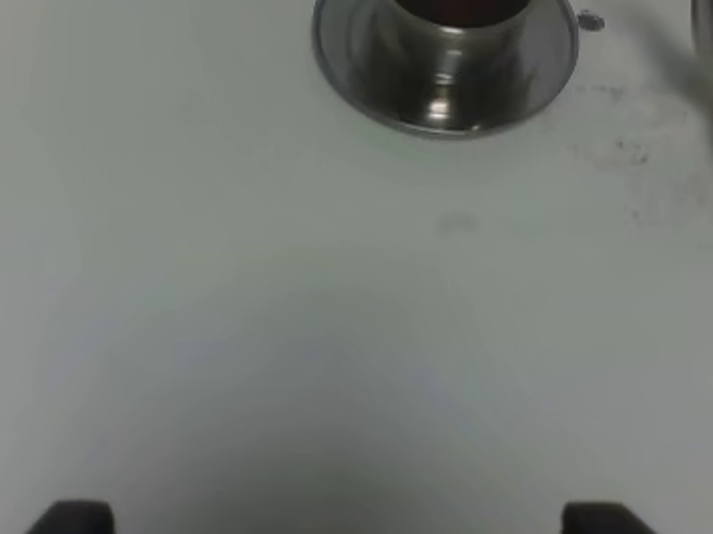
Between the spot at pixel (466,472) and the spot at pixel (551,526), how far is it? Give it in mm.
Answer:
24
Give the depth of the spot at pixel (231,446) relative to the camera. Give it in mm.
Answer:
314
Along the viewing direction, how far away is the spot at pixel (649,207)? Give it in mm.
Answer:
367
